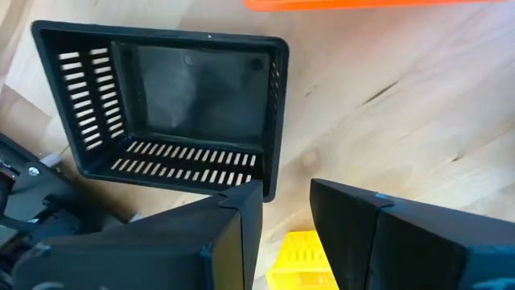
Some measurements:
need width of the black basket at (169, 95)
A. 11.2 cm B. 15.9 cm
B.
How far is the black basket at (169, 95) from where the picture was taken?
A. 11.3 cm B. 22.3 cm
B.
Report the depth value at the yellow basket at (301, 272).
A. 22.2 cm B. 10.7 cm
A.
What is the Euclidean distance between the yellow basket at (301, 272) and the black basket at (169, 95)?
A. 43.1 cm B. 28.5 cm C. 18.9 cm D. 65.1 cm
C.
